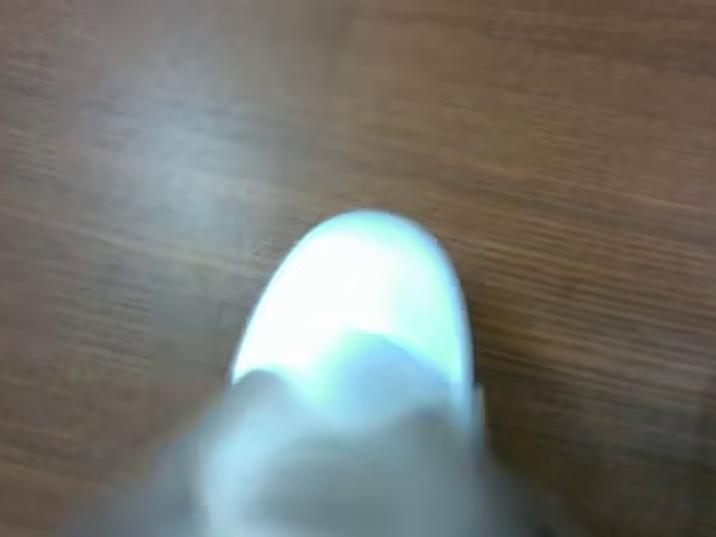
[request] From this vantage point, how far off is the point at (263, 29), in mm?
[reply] Looks like 161 millimetres.
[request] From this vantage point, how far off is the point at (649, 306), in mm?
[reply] Looks like 150 millimetres.
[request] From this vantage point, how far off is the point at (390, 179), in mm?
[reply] Looks like 156 millimetres.
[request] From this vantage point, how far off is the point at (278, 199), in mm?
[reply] Looks like 159 millimetres.
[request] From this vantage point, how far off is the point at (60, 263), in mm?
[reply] Looks like 164 millimetres.
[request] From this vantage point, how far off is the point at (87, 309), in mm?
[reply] Looks like 163 millimetres.
